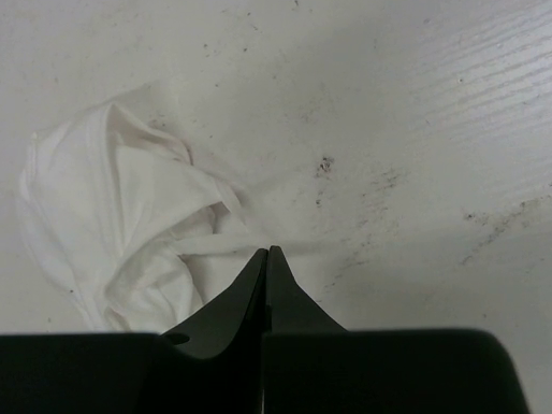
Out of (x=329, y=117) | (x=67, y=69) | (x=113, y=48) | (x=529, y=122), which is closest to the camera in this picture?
(x=529, y=122)

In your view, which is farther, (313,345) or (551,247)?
(551,247)

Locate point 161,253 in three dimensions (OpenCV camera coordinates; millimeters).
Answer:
(-63, 26, 235)

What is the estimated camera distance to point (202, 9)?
0.230 meters

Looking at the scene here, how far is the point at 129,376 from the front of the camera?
32 mm

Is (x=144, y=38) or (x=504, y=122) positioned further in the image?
(x=144, y=38)

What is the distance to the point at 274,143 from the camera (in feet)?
0.703

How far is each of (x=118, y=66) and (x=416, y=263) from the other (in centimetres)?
21.4

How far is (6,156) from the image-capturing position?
0.342 m

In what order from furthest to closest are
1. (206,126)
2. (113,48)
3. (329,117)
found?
(113,48) → (206,126) → (329,117)

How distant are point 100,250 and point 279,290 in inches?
6.93

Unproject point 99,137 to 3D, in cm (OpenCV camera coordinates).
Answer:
(-9.0, -3.6, 21.6)

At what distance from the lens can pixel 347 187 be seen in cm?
19.6

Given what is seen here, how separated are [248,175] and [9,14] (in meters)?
0.253

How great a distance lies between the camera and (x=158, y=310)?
0.243 m

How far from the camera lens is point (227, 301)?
9.7cm

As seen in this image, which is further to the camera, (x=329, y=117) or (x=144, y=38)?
(x=144, y=38)

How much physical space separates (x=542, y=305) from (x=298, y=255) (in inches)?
4.21

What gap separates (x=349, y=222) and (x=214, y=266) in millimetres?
86

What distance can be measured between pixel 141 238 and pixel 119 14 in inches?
5.67

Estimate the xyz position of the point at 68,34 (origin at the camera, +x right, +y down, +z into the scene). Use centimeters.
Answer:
(-14.3, -11.9, 29.0)

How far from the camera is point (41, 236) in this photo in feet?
0.900

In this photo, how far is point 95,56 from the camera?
0.911 ft
